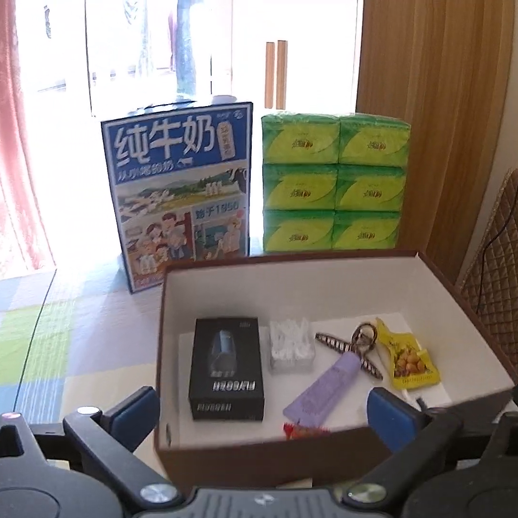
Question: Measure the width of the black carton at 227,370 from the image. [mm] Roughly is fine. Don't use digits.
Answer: seventy-nine millimetres

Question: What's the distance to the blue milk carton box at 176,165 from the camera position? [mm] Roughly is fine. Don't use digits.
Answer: four hundred seventy-six millimetres

